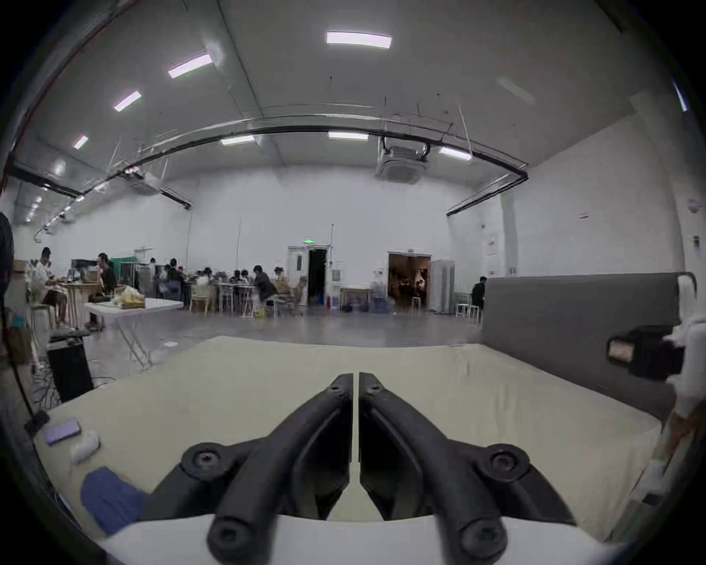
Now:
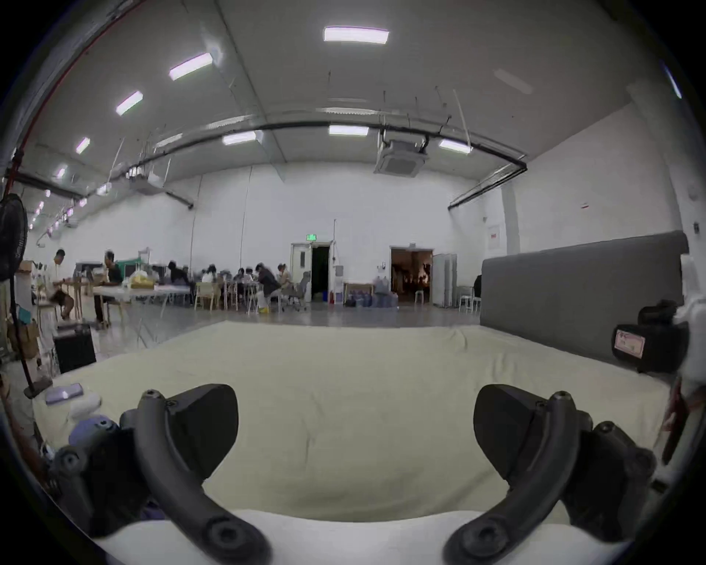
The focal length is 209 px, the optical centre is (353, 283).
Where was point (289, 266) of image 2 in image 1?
[285, 270]
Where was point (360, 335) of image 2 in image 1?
[360, 358]
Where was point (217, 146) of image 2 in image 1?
[215, 148]
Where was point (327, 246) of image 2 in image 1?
[324, 250]
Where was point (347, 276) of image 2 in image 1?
[344, 281]
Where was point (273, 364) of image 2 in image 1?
[271, 397]
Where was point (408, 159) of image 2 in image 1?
[409, 166]
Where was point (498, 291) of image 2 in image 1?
[501, 312]
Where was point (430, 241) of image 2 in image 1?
[428, 247]
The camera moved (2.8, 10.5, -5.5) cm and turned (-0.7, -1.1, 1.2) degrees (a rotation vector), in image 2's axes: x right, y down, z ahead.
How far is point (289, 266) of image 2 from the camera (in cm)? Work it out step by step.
Match in image 1: (285, 270)
Lens distortion: small
With the camera's turn undone = (285, 270) rotated by (0.7, 1.1, -1.2) degrees = (289, 269)
Shift in y = 269 - 266 = 3 px, too small to triangulate
Depth by eye: about 710.2 cm
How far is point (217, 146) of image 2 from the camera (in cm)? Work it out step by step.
Match in image 1: (215, 148)
Lens distortion: too large to triangulate
Depth by eye: about 524.1 cm
